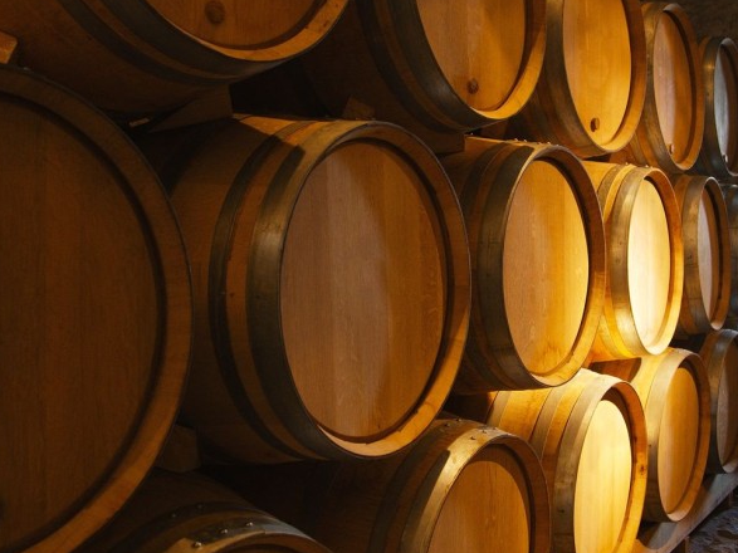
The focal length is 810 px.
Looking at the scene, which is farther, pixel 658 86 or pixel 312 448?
pixel 658 86

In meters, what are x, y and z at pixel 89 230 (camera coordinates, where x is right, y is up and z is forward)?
(-0.37, 0.06, 1.13)

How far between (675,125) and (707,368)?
1.06 meters

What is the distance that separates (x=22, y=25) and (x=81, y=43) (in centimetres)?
8

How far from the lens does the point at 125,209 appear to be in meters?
1.16

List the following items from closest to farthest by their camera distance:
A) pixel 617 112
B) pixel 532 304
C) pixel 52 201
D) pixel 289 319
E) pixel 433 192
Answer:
pixel 52 201 → pixel 289 319 → pixel 433 192 → pixel 532 304 → pixel 617 112

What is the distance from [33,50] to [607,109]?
1.96 metres

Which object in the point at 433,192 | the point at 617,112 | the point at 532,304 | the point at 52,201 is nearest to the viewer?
the point at 52,201

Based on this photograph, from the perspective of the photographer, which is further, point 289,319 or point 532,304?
point 532,304

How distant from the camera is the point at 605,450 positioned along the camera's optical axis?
2.49 meters

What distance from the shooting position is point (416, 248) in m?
1.70

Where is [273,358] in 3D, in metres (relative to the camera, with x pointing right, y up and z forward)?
(-0.15, -0.13, 1.35)

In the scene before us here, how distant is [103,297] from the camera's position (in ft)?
3.76

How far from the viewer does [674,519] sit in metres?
3.03

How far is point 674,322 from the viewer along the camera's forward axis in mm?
2961

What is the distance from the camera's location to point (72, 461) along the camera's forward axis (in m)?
1.11

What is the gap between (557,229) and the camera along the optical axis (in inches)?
87.1

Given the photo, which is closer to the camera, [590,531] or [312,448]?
[312,448]

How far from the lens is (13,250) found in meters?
1.05

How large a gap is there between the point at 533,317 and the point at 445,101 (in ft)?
2.13

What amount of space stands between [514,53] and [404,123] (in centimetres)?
39

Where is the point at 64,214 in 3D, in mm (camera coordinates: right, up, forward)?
(-398, 83, 1102)

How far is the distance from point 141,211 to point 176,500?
485 mm
